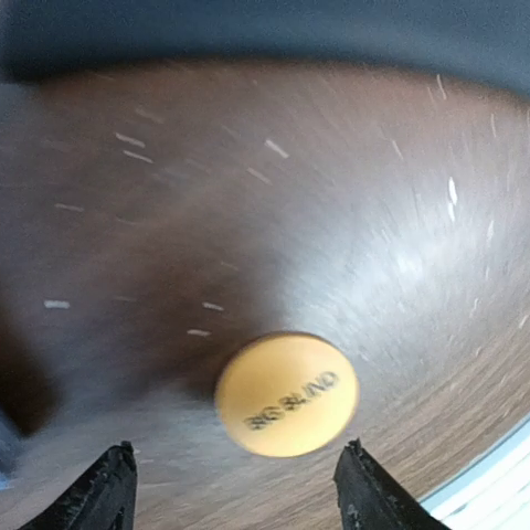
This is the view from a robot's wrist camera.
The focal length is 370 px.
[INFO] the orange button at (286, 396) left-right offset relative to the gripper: Right: 1.7 centimetres
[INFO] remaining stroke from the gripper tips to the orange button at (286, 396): 3.0 centimetres
